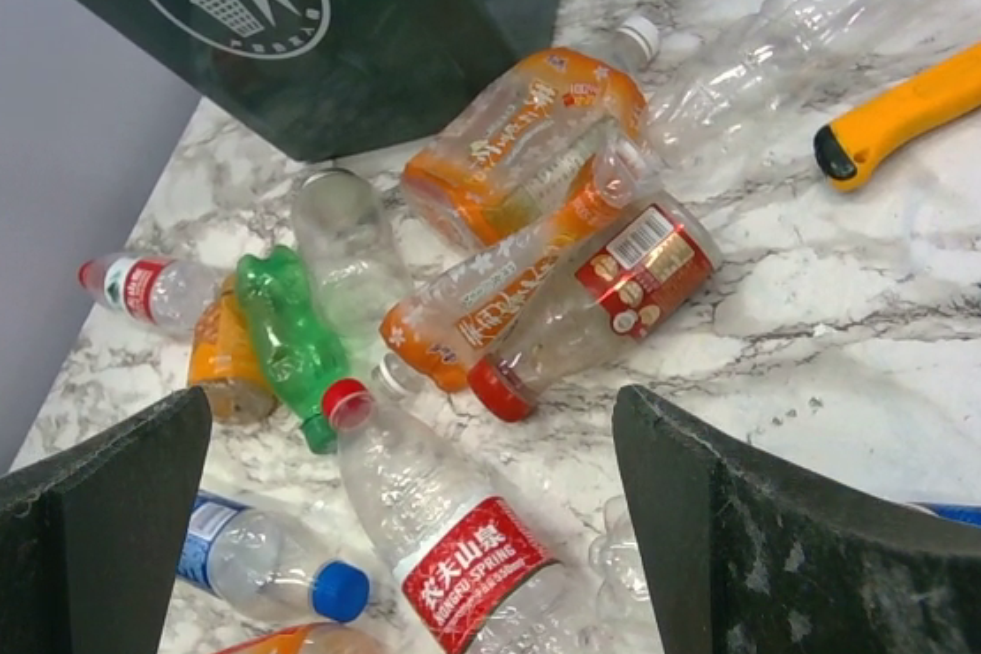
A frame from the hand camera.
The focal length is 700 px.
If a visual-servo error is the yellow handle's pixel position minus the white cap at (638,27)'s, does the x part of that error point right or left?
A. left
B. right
B. right
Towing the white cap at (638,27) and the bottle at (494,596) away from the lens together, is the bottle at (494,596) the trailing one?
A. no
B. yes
B. yes
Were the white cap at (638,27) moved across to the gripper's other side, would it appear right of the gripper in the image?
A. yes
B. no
B. no
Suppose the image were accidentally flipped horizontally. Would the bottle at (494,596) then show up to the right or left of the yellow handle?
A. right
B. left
A. right
